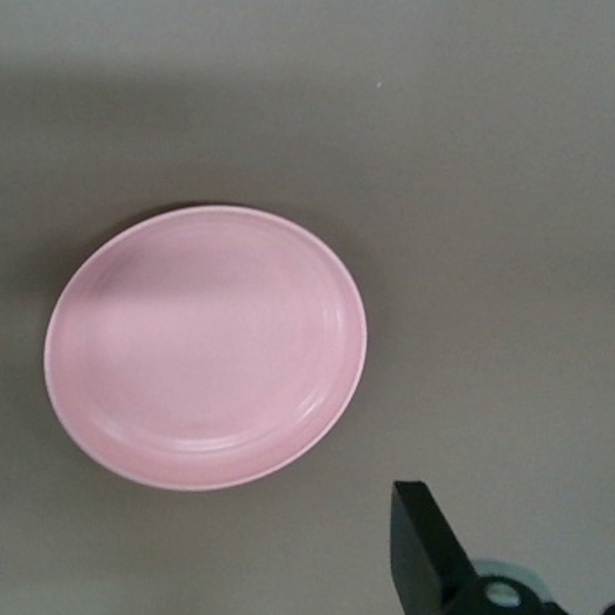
1. Measure the width of the pink plate @ <205, 339> from the image.
Approx. 19.7 cm
